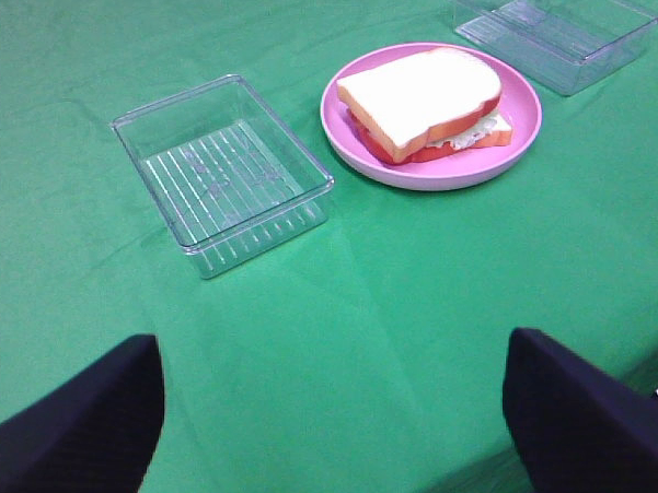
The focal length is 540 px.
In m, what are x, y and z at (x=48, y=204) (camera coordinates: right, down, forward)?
(-0.260, -0.039, 0.506)

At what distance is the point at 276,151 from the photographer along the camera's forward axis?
52.1 centimetres

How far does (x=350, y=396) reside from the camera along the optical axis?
37.5 centimetres

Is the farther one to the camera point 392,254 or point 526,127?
point 526,127

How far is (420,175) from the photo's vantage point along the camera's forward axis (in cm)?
46.7

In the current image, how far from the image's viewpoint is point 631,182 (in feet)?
1.593

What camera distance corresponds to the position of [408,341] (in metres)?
0.399

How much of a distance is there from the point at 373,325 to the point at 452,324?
0.192 feet

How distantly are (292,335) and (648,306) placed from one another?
0.873ft

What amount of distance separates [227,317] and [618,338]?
0.944 ft

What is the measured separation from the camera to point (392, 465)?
0.347 m

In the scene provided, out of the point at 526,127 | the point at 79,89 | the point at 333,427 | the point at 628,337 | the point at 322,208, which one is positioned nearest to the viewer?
the point at 333,427

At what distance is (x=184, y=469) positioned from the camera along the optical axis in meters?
0.352

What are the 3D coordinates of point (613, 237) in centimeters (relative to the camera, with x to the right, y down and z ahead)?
(23.5, -0.7, 44.8)

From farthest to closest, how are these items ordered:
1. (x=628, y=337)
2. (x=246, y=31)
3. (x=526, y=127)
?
(x=246, y=31), (x=526, y=127), (x=628, y=337)

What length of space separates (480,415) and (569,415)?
0.944ft

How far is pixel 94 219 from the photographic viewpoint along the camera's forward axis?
492 mm

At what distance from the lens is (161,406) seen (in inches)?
4.76

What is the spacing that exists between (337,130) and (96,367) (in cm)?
45.2

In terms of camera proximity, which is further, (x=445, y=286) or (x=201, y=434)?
(x=445, y=286)

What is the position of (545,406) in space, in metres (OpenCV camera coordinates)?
(0.040, 0.030, 0.103)

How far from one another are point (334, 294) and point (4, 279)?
0.274 metres

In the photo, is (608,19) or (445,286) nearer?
(445,286)
